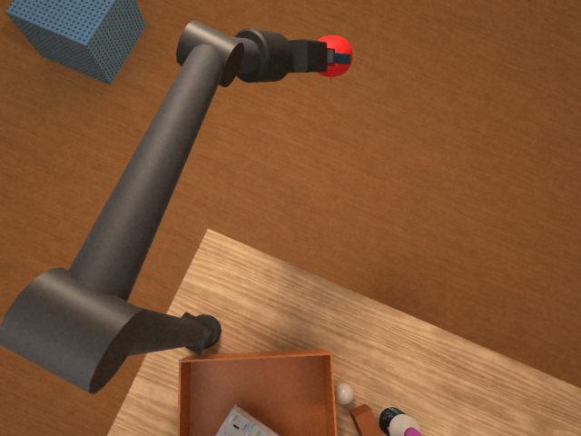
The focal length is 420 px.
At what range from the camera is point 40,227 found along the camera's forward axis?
1.710m

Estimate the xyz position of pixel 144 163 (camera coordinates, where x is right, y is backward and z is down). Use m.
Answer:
(-0.117, -0.336, -0.043)

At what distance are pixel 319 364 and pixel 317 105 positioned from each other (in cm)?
130.9

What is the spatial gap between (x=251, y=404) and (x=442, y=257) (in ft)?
3.886

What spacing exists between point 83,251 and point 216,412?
0.735 m

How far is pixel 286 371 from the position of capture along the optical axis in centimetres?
93.0

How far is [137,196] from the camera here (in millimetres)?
313

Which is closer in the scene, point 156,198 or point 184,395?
point 156,198

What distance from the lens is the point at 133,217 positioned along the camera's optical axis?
30.2 cm

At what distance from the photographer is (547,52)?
2098 millimetres

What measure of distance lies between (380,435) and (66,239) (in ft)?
4.702

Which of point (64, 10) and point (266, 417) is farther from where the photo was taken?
point (64, 10)

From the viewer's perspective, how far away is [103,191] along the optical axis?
176.5 centimetres

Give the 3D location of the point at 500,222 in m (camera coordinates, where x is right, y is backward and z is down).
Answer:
(0.935, -1.860, 0.018)

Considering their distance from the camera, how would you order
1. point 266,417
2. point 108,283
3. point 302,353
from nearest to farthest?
point 108,283
point 302,353
point 266,417

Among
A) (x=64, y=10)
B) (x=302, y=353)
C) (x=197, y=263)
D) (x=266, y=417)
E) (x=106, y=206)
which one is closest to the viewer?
(x=106, y=206)

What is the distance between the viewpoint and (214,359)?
32.08 inches

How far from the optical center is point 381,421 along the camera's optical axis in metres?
0.890

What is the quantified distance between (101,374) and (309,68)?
475mm

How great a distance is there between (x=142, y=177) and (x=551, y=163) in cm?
211.2

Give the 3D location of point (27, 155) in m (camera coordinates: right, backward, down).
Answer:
(-1.118, -1.779, -0.265)

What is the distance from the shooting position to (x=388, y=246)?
1.796 meters
